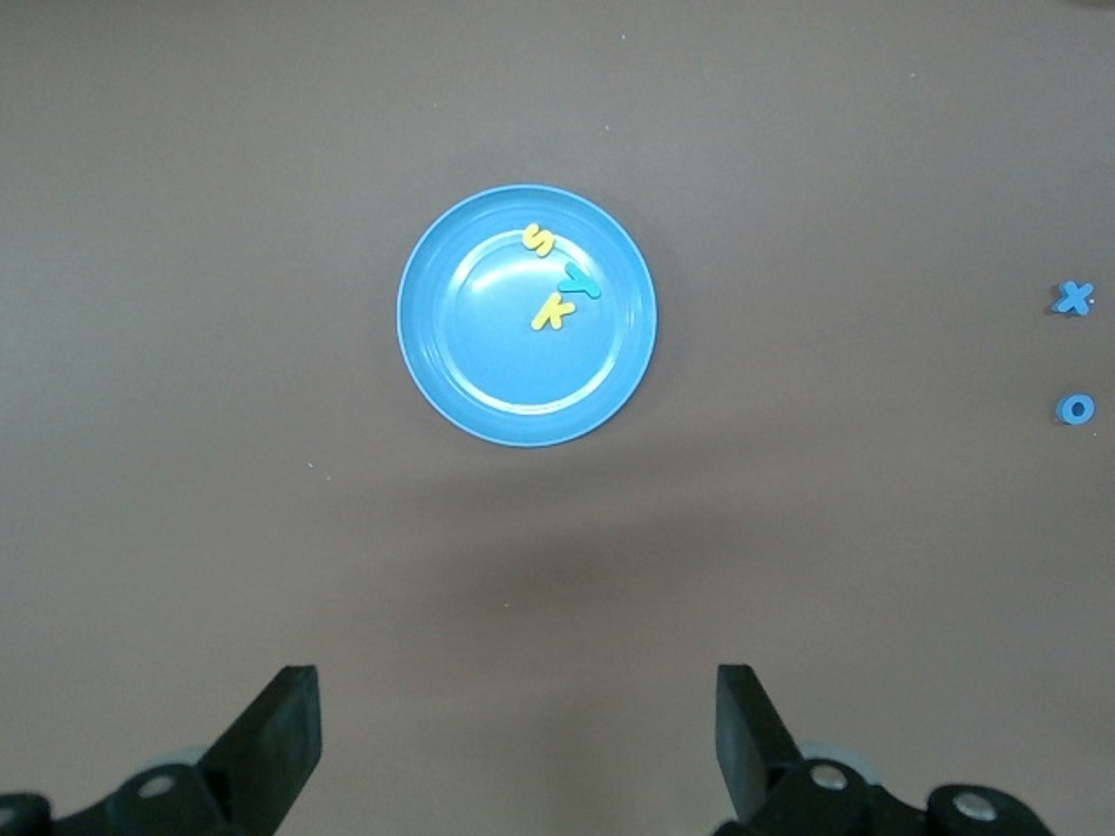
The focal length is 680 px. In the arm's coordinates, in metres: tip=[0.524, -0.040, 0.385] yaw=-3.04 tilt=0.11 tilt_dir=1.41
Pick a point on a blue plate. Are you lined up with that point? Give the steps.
Blue plate: pixel (528, 314)
Spot straight below the gripper: (564, 410)
Offset right in the picture ~ -0.027 m
Offset up in the picture ~ 0.075 m
Picture right, in the arm's axes = (cos(yaw), sin(yaw)) = (cos(-3.04), sin(-3.04)) = (-0.995, -0.101)
Picture up, in the arm's axes = (-sin(yaw), cos(yaw)) = (0.101, -0.995)
Move = offset right * picture right + offset up * picture up = -0.027 * (-0.995, -0.101) + 0.075 * (0.101, -0.995) = (0.034, -0.072) m
New position = tip + move = (0.524, -0.040) + (0.034, -0.072) = (0.558, -0.112) m
Distance to move = sqrt(0.034**2 + (-0.072)**2) = 0.080 m
Lined up (within 0.02 m)? 0.080 >= 0.02, so no
